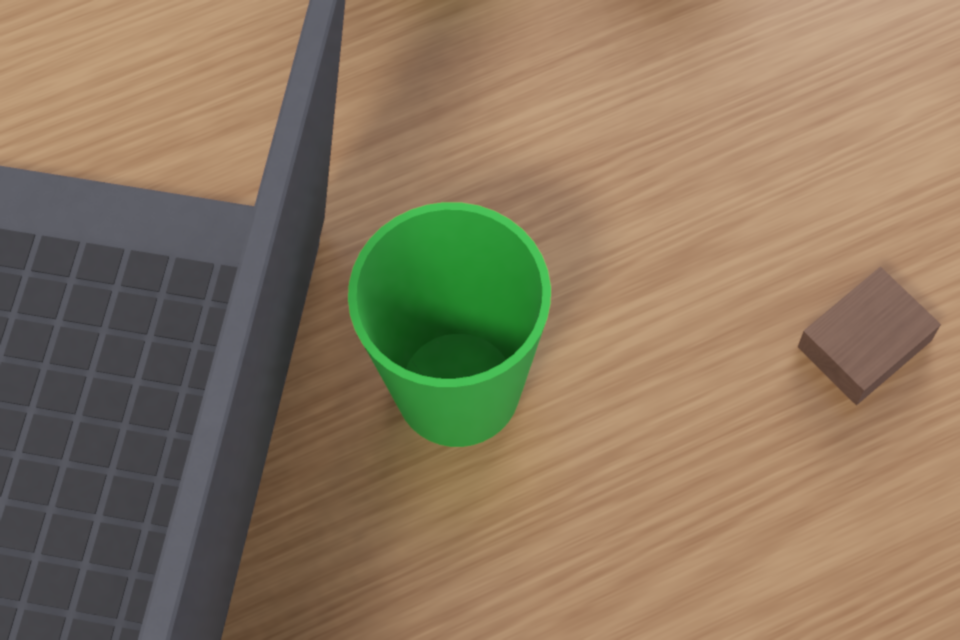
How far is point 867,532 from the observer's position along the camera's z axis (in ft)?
2.193

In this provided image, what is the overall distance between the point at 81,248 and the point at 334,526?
0.157 m

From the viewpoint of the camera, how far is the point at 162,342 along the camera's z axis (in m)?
0.694

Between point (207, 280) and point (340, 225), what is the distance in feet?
0.202

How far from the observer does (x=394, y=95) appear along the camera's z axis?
29.56 inches

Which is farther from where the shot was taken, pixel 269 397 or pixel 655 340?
pixel 655 340

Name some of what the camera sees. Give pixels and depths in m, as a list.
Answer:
- cup (451, 317): 0.690 m

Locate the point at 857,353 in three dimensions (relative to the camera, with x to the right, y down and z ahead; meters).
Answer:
(0.148, 0.013, 0.680)

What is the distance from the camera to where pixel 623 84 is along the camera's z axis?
0.751 metres

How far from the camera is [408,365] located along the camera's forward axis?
69.6cm

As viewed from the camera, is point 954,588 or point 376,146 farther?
point 376,146

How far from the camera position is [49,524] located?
26.15 inches

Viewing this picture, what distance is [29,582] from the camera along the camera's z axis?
25.80 inches

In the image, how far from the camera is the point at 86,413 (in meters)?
0.681

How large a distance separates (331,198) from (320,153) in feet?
0.411

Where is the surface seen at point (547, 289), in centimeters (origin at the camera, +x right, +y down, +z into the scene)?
(2.4, -1.1, 61.1)

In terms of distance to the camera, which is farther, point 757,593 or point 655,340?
point 655,340

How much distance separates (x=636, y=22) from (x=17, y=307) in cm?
29.2
